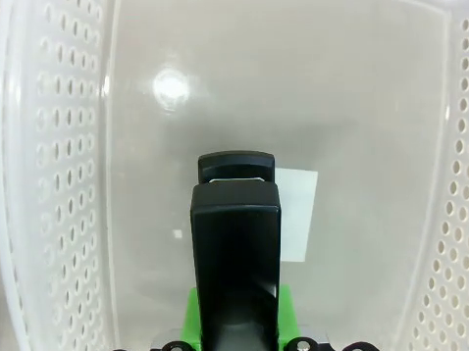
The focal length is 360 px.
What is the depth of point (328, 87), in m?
0.168
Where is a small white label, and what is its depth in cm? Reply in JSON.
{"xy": [298, 216], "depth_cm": 18.4}
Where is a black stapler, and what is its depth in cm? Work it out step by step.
Pixel: (235, 291)
Opposite edges: (196, 282), (278, 282)
Apparent size = 278 − 196 = 82 px
True size ≈ 2.5 cm
Depth = focal length × true size / apparent size = 360 × 2.5 / 82 = 11.0 cm
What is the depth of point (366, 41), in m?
0.162
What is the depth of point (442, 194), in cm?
18.1
